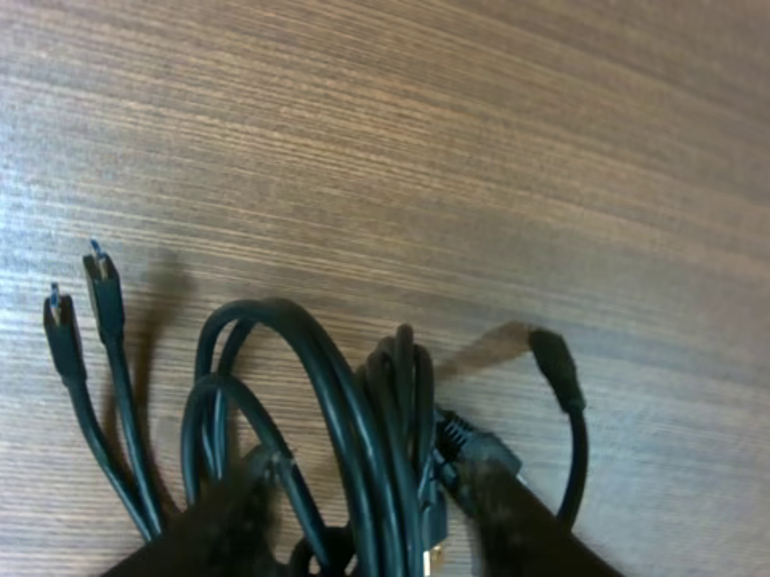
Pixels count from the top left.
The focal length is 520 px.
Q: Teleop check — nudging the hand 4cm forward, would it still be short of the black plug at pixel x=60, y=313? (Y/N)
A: Y
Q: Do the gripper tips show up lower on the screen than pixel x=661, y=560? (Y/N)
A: N
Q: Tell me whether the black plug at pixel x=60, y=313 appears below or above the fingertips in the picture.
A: above
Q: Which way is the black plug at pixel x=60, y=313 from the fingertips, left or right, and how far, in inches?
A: left 4.1
